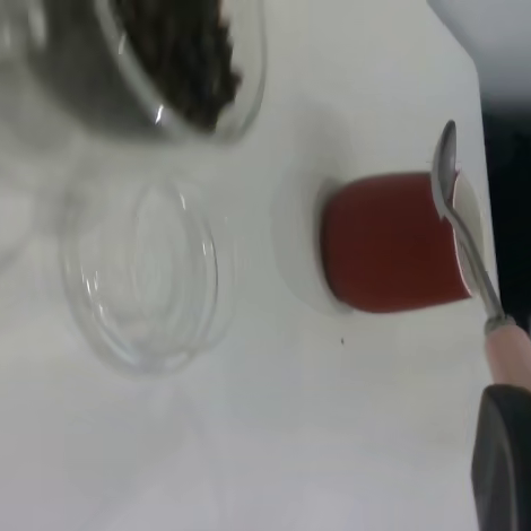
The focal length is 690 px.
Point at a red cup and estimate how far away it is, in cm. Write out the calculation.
Location: (392, 259)
Endpoints: (379, 176), (405, 310)
Apparent size = sqrt((405 - 379)^2 + (310 - 176)^2) = 136 px
Physical size ≈ 8.7 cm
Distance from the camera = focal length * physical size / apparent size = 690 * 8.7 / 136 = 44.1 cm
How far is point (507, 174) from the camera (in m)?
1.220
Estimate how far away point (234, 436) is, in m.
0.350
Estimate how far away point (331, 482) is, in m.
0.438
